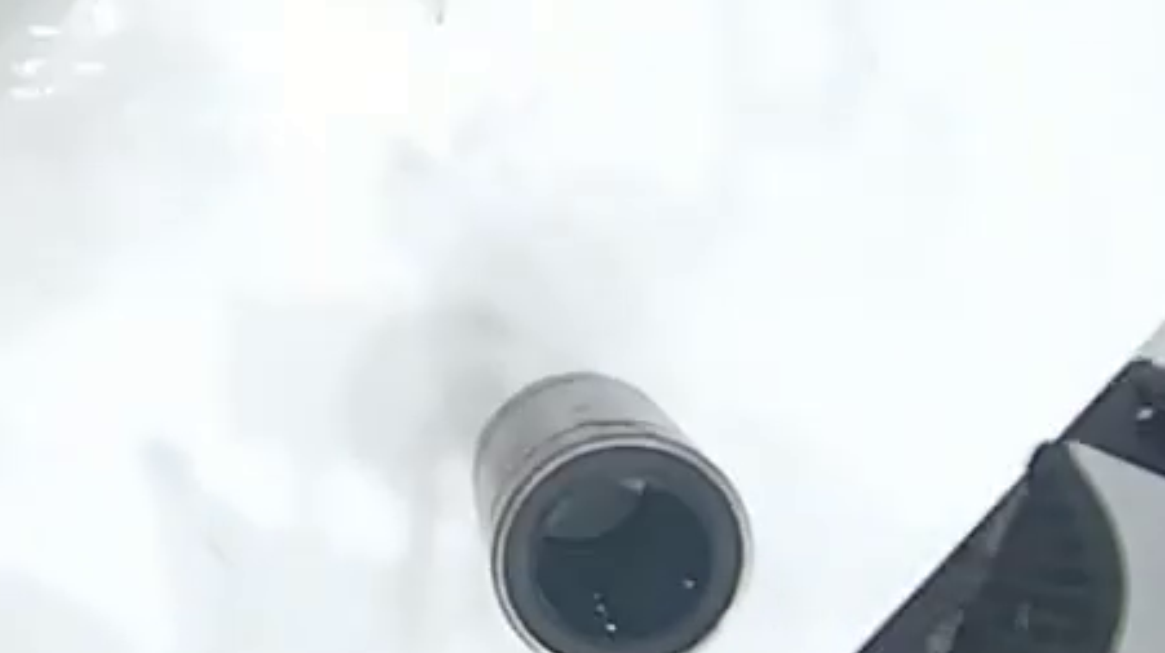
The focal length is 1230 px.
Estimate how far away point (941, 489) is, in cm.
30.5
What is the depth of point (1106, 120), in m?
0.28
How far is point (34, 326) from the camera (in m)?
0.30
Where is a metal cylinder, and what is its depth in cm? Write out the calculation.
Position in the image: (616, 530)
Endpoints: (508, 618), (687, 439)
Span in the image = √((687 − 508)² + (618 − 439)²) = 253 px
True span ≈ 4.9 cm
Depth = focal length × true span ÷ span in the image = 1230 × 4.9 ÷ 253 = 23.8 cm
